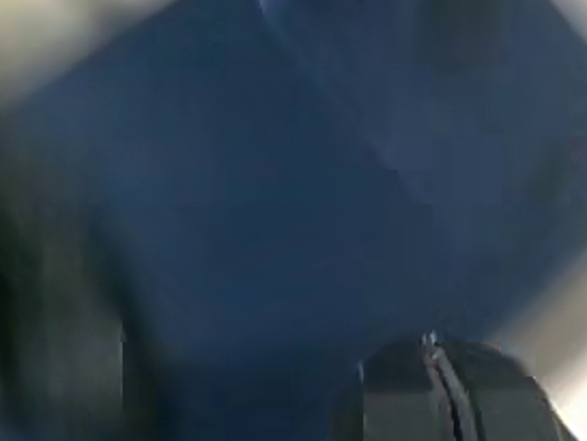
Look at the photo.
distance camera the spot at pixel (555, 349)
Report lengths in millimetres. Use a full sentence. Seen from the camera, the spot at pixel (555, 349) lies at a depth of 121 millimetres.
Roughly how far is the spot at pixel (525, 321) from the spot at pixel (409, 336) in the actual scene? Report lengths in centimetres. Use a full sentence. The straight-line distance between the spot at pixel (525, 321) and the spot at pixel (409, 336) is 1.9 centimetres.
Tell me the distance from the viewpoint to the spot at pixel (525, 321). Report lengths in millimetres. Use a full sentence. The spot at pixel (525, 321) has a depth from the camera of 119 millimetres.
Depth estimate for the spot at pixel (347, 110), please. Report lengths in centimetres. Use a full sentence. Seen from the camera, the spot at pixel (347, 110) lies at a depth of 13.1 centimetres.
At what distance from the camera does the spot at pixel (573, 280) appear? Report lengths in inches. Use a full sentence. The range from the camera to the spot at pixel (573, 280) is 4.9 inches.
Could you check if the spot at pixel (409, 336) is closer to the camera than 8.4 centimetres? no
